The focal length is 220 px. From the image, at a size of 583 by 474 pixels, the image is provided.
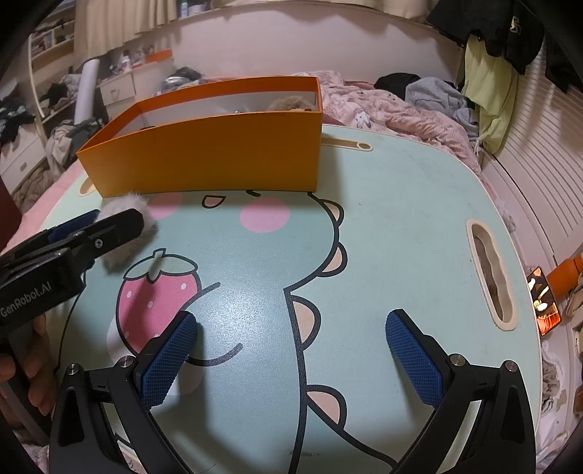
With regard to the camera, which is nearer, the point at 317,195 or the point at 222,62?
the point at 317,195

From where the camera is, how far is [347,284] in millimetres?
127

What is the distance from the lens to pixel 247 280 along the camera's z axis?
0.129 m

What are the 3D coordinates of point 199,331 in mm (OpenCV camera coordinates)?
(-50, 46, 110)

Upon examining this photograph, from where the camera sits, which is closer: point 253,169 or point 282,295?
point 282,295

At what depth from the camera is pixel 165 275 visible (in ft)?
0.427

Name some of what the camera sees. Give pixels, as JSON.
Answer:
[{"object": "slot handle", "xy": [491, 276]}]

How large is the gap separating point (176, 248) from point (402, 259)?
0.155 meters

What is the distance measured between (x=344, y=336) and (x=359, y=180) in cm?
13.4

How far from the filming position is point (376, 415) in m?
0.082

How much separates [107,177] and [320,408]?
0.256 meters

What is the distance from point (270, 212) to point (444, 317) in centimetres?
14.0

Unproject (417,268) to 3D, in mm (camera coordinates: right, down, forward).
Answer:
(84, 14, 132)

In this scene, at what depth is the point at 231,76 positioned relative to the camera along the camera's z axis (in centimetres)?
112.7

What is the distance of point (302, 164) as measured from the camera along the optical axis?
15.5cm

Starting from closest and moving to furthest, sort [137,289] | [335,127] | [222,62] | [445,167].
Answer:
[137,289] < [445,167] < [335,127] < [222,62]

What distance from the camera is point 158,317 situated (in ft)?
0.369

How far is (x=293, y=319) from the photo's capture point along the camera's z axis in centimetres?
11.5
